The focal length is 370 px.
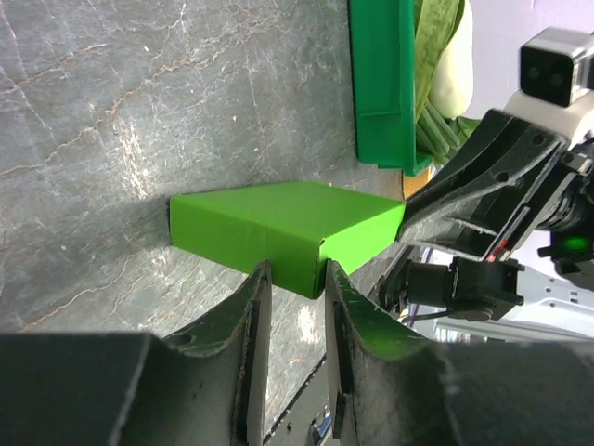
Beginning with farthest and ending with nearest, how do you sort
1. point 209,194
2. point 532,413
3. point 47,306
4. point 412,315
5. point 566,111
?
point 412,315 → point 566,111 → point 209,194 → point 47,306 → point 532,413

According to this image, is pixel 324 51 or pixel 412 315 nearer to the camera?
pixel 324 51

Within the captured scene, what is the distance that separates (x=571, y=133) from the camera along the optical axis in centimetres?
24.3

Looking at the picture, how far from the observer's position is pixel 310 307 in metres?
0.31

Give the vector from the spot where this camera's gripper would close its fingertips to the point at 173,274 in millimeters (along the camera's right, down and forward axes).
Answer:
(-62, 6, 30)

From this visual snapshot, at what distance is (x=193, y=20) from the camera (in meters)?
0.18

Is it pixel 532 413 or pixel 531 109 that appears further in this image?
pixel 531 109

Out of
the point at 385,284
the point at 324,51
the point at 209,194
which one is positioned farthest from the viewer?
the point at 385,284

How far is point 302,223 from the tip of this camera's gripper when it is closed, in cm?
2.0

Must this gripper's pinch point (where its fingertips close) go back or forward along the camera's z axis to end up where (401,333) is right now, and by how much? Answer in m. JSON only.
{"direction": "back", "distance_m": 0.071}

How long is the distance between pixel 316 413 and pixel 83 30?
323 millimetres

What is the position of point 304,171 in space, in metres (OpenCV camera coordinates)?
(0.002, -0.041, 0.288)

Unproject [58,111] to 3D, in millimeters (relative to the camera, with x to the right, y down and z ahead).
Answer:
(-88, -40, 130)

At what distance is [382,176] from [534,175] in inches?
8.99

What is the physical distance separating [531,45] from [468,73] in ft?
0.50

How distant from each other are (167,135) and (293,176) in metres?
0.12

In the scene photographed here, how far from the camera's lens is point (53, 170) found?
13.0cm

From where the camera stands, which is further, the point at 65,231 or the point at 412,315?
the point at 412,315

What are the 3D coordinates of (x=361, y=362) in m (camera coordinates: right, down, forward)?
(0.010, 0.023, 0.060)

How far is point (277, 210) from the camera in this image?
0.17 meters

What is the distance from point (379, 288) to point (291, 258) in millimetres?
347

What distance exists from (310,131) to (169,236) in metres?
0.16

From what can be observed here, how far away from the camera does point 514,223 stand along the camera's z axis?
0.856ft

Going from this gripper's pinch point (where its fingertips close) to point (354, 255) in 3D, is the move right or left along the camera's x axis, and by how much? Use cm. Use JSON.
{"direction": "right", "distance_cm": 2.7}

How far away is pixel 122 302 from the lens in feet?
0.51

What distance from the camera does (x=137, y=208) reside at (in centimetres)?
16.1

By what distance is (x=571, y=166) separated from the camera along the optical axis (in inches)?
9.37
